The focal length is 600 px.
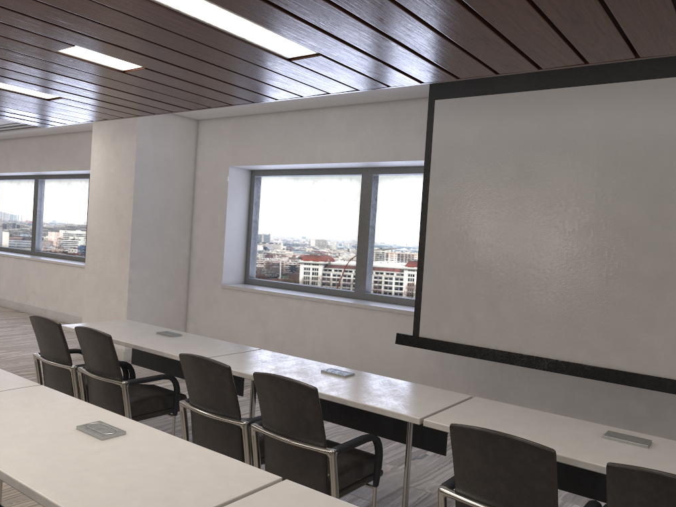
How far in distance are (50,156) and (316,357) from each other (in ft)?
20.0

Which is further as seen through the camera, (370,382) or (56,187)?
(56,187)

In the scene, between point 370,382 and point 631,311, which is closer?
point 370,382

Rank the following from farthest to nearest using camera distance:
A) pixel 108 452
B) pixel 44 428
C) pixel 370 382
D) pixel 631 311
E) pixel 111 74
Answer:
pixel 631 311
pixel 111 74
pixel 370 382
pixel 44 428
pixel 108 452

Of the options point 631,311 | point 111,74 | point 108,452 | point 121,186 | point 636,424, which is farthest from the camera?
point 121,186

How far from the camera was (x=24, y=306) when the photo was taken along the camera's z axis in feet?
32.5

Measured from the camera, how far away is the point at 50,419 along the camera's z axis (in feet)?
7.61

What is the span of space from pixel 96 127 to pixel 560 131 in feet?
18.0

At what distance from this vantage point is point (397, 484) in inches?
152

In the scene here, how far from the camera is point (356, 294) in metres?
6.45

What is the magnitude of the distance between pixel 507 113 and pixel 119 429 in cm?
350

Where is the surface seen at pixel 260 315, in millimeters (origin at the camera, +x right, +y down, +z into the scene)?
(-887, 703, 6777)

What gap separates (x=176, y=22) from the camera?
2628mm

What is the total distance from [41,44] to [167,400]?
7.19ft

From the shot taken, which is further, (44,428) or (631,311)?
(631,311)

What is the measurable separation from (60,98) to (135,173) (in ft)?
7.83

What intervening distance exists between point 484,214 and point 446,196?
0.35m

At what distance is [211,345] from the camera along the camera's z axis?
13.2 ft

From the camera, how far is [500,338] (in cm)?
446

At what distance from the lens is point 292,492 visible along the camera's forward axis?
180 centimetres

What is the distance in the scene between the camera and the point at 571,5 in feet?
7.15

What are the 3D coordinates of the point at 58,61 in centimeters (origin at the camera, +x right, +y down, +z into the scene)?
(-159, -109, 339)

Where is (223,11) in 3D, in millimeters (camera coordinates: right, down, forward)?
(-477, -1011, 2487)
